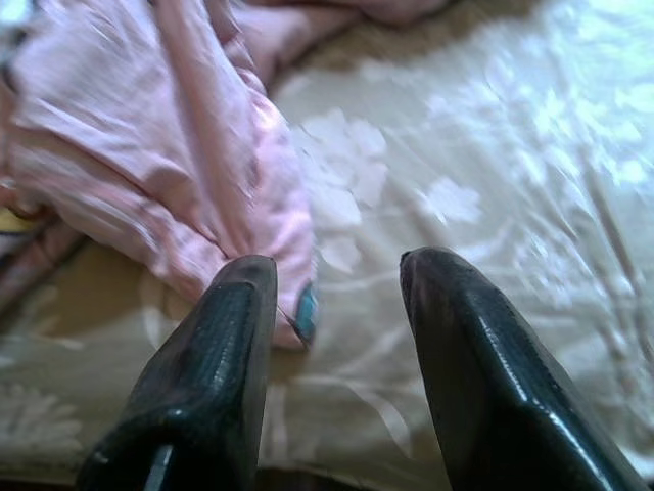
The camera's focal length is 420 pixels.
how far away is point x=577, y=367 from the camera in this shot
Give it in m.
0.282 m.
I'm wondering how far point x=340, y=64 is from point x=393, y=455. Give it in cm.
Straight line: 34.5 cm.
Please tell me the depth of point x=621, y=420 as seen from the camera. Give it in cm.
Approximately 27.6 cm.
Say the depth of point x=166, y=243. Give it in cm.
I'd say 28.1 cm.
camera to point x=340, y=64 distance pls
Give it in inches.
Around 15.8 in.
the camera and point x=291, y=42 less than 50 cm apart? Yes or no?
Yes
